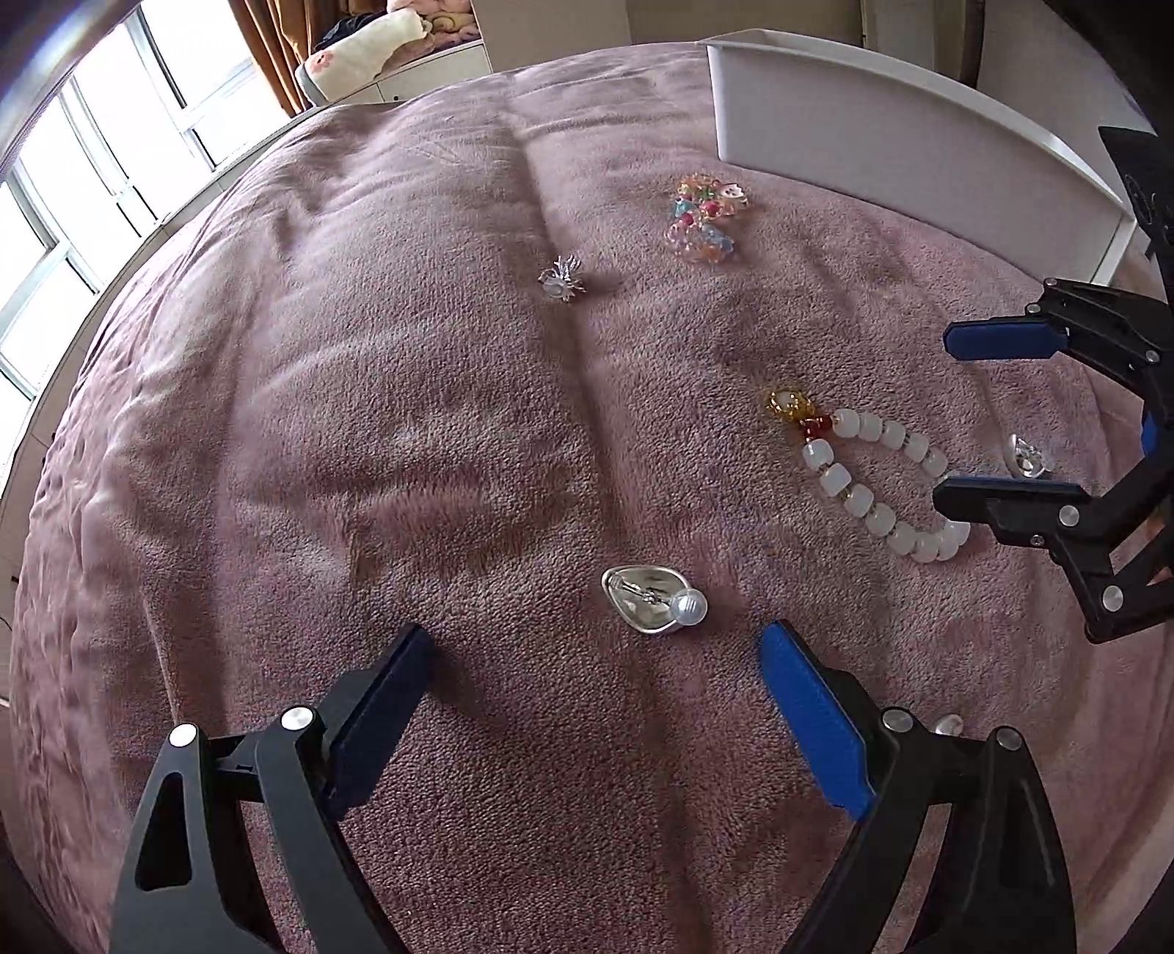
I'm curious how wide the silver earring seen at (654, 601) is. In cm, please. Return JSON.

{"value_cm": 1.9}

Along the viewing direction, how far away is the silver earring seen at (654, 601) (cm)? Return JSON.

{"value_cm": 11.9}

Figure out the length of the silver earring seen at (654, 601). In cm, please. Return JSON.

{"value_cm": 2.6}

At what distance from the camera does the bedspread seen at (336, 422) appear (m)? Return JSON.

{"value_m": 0.146}

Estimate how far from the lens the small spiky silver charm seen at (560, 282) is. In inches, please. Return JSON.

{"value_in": 6.7}

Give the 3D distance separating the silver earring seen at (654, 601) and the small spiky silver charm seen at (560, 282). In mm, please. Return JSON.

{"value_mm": 132}

